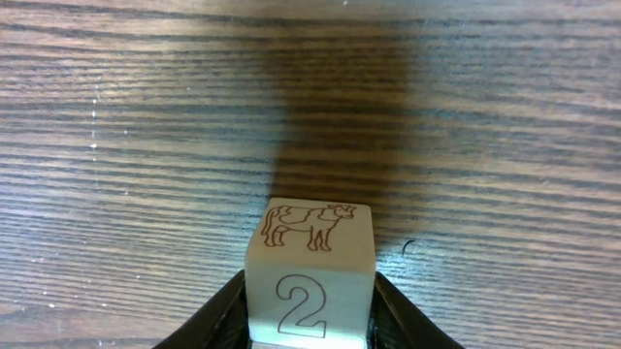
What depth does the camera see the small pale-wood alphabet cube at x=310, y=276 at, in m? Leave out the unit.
0.072
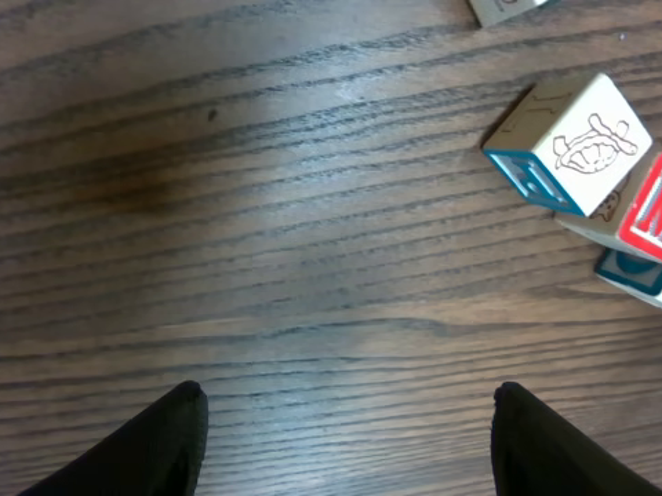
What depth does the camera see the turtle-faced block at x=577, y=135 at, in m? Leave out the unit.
0.126
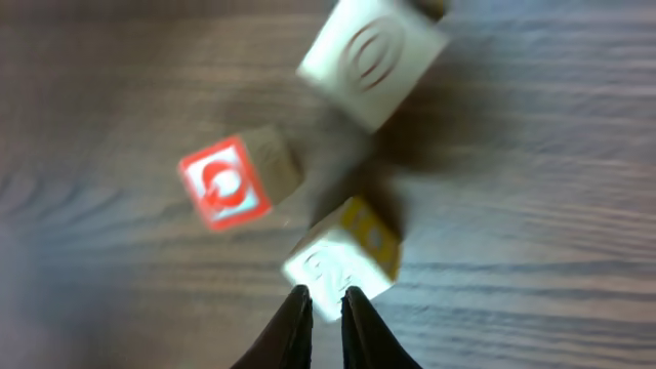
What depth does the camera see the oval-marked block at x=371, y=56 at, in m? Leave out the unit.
0.091
